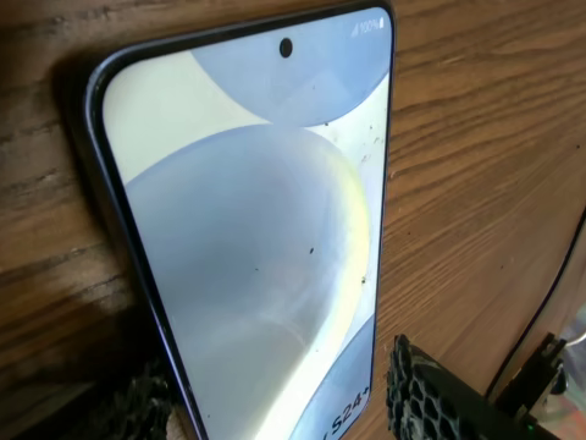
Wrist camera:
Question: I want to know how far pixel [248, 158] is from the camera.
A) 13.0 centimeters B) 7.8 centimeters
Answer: B)

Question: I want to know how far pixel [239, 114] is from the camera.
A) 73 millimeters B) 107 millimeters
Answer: A)

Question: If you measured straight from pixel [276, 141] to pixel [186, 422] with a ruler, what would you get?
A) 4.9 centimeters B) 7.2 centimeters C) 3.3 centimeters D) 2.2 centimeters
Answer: B)

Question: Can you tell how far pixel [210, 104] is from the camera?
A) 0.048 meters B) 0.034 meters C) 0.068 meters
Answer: C)

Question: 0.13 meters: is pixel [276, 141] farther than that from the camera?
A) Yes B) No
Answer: B)

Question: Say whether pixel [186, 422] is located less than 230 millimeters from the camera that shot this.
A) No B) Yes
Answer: B)

